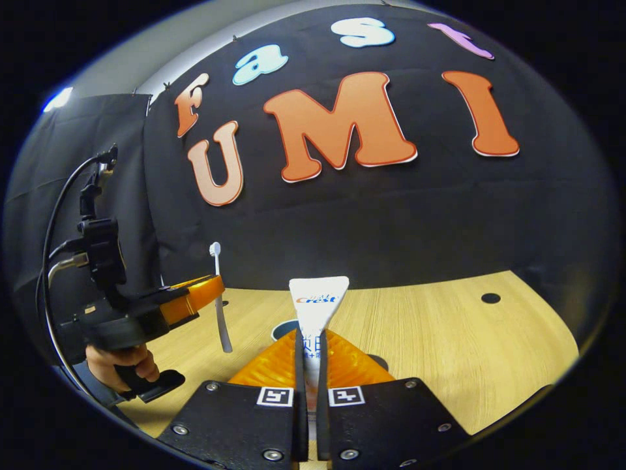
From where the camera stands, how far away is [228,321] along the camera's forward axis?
0.526 m

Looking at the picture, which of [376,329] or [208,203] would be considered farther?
[208,203]

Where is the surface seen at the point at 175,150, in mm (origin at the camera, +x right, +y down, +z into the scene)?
(-614, -439, 711)

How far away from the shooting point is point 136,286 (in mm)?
611

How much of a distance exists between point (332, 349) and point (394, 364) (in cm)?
27.5

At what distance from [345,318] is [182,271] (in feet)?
2.496

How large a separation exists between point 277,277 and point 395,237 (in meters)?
0.422

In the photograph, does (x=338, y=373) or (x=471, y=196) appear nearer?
(x=338, y=373)

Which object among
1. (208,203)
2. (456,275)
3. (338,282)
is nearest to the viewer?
(338,282)

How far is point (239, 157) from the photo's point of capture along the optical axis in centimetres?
60.5

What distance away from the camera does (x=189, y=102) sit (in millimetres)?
624

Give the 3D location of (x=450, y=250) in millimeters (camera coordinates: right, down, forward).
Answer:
(372, 43, 469)

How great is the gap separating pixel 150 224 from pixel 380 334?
1020 millimetres

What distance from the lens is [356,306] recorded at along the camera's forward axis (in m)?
0.514

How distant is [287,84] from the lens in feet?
1.521

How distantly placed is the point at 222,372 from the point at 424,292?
546 millimetres

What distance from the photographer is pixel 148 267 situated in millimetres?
707

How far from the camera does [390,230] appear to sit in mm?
515

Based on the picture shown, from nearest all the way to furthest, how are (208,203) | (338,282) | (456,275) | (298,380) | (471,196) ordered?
(298,380) < (338,282) < (471,196) < (456,275) < (208,203)

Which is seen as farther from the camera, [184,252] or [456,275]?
[184,252]

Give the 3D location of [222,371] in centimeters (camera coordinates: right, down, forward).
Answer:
(-18.5, 31.5, 30.7)

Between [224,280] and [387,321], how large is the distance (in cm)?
67.7

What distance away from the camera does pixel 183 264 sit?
80.2 centimetres
